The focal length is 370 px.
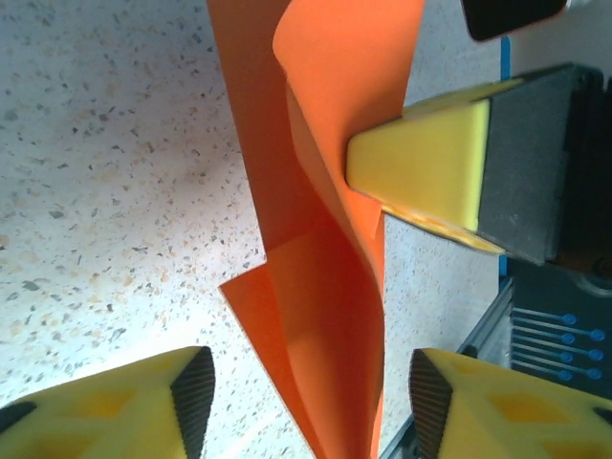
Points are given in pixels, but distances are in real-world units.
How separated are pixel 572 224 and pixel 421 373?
0.078 metres

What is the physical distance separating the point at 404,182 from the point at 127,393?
0.083 m

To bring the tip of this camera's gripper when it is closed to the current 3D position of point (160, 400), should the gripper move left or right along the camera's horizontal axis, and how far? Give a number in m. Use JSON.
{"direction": "left", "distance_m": 0.028}

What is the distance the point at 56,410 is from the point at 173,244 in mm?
112

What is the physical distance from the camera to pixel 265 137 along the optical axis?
0.100m

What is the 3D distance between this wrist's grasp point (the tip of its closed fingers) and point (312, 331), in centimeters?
0.9

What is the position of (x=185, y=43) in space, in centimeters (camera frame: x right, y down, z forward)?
(-5.4, -8.3, 16.6)

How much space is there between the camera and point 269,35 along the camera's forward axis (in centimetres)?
9.5

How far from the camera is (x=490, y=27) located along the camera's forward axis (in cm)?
14.8

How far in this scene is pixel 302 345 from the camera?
99 millimetres

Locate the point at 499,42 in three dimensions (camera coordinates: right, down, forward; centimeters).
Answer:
(26.5, -25.5, 50.5)

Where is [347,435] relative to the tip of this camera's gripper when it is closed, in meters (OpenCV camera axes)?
(0.010, 0.020, 0.004)

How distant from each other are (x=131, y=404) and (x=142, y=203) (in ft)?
0.363

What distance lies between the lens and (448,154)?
0.328 ft

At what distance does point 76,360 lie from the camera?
0.143 metres

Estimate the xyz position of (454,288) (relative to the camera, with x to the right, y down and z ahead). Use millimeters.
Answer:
(181, 72, 450)

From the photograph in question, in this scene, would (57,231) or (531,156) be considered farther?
(57,231)

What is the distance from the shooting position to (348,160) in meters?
0.109

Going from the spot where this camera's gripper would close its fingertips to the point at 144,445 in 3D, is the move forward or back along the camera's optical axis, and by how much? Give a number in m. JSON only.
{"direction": "back", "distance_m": 0.030}

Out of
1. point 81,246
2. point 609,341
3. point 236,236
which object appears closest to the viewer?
point 81,246

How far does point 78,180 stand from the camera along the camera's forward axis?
139mm

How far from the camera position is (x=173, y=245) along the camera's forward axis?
17.0 cm

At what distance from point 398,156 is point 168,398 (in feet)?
0.268

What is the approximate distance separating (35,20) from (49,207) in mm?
63

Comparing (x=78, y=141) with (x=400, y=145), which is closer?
(x=400, y=145)

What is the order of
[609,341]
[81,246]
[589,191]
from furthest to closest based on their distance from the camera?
[609,341]
[81,246]
[589,191]
